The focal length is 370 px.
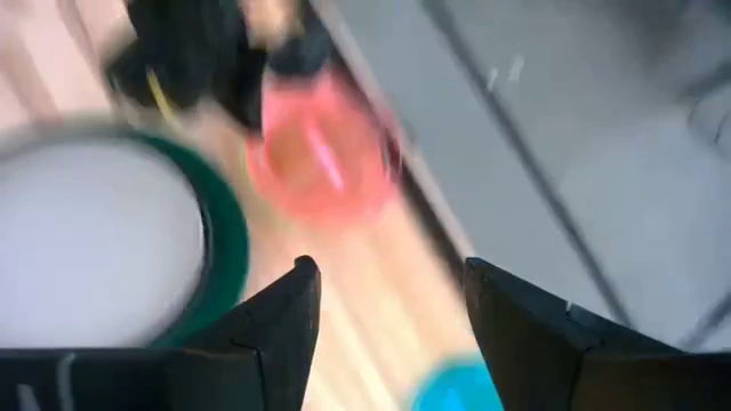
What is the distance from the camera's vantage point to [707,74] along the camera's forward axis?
2110 millimetres

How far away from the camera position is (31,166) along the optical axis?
329 millimetres

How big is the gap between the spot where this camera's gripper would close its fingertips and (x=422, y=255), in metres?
0.358

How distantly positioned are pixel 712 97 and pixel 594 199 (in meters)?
0.985

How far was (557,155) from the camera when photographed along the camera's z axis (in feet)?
5.759

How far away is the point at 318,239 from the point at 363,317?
10.4 centimetres

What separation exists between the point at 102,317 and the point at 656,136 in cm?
245.8

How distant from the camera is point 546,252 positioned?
1613 millimetres

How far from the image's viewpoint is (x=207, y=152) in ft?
1.369

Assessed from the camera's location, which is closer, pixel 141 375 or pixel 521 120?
pixel 141 375

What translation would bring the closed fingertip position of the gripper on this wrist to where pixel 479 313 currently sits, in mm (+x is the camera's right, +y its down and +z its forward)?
(20, 9, -14)

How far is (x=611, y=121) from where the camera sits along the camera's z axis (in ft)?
6.194

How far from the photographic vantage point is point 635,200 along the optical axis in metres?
1.821

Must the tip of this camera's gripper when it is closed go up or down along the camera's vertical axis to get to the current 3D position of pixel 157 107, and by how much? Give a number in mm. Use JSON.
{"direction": "up", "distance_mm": 88}

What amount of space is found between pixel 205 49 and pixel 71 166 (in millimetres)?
200

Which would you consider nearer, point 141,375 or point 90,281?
point 141,375

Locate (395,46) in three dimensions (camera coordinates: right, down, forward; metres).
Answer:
(0.149, -0.731, 1.665)

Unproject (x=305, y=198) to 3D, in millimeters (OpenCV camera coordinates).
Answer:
(-67, -12, 434)

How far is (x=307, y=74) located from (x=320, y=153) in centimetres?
17.9

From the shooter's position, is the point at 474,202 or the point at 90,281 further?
the point at 474,202

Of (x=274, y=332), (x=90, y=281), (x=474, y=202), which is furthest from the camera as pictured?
(x=474, y=202)

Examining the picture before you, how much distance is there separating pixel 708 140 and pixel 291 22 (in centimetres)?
241.4

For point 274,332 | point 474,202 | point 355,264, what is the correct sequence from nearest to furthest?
point 274,332
point 355,264
point 474,202

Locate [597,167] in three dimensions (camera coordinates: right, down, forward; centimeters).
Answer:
(115.4, -20.1, 180.3)

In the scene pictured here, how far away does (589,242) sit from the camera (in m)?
1.689

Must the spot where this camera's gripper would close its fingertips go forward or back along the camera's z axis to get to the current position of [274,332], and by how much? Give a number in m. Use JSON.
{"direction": "back", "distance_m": 0.046}

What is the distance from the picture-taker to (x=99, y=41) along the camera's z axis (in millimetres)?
416
